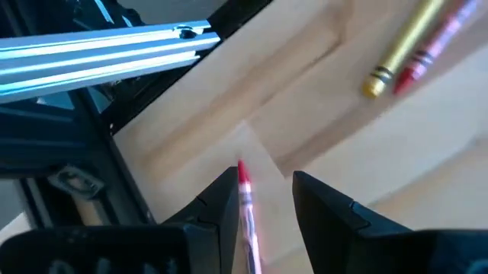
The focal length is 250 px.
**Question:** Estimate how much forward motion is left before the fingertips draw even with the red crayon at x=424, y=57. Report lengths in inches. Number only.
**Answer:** 1.5

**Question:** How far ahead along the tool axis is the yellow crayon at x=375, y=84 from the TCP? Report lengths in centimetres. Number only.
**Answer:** 3.9

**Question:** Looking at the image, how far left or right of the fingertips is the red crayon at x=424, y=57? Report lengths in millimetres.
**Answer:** 81 to the right

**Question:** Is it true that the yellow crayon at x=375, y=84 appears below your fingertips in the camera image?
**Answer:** no

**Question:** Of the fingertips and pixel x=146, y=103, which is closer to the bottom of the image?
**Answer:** the fingertips

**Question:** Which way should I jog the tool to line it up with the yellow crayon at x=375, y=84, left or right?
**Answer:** right

